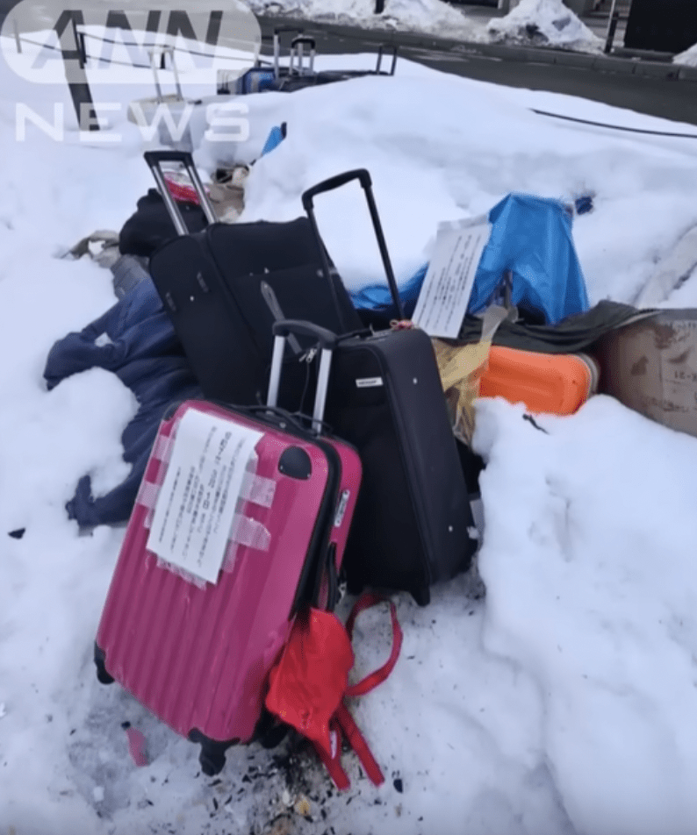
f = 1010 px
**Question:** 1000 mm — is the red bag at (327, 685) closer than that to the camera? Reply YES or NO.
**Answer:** NO.

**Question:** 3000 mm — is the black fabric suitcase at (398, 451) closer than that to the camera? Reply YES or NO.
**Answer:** YES.

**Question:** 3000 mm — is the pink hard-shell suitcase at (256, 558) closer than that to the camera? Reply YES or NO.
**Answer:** YES.

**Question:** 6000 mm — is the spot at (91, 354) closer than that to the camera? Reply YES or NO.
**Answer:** YES.

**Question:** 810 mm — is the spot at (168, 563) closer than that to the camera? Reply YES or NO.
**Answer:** NO.

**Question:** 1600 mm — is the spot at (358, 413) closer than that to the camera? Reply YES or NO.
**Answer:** NO.

